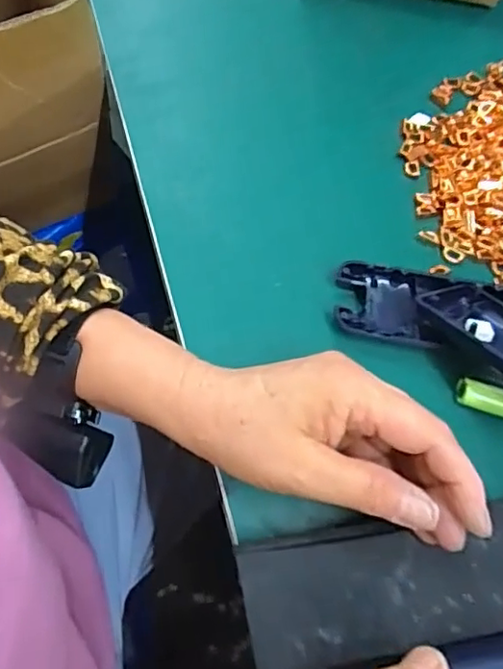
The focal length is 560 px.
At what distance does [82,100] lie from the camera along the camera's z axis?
400 mm

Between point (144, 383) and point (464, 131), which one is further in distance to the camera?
point (464, 131)

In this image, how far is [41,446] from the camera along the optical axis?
0.31m

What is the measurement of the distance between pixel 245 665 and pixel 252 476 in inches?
32.07

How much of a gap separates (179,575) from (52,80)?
2.689 ft

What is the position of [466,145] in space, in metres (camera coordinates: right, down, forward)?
(0.139, -0.129, 0.388)

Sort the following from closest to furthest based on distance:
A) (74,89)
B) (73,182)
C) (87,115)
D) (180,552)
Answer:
(74,89)
(87,115)
(73,182)
(180,552)

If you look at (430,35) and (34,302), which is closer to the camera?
(34,302)

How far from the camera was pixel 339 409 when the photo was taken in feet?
0.88

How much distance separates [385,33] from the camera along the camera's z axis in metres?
0.42

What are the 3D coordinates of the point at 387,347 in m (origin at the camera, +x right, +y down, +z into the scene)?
(0.073, 0.002, 0.352)

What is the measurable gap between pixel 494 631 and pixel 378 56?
34.6cm

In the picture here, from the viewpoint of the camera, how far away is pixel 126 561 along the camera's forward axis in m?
0.50

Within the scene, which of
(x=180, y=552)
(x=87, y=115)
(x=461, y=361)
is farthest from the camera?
(x=180, y=552)

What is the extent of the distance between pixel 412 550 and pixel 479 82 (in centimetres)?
31.0

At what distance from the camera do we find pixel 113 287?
12.42 inches

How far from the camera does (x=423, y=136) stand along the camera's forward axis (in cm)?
39.1

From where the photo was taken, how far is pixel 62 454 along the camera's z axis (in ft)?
1.02

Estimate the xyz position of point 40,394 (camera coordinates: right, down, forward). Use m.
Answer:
(-0.114, 0.031, 0.298)

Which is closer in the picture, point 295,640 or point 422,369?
point 295,640

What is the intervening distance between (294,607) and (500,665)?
78 mm

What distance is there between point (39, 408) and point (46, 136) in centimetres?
23.5

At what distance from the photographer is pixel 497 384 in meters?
0.34
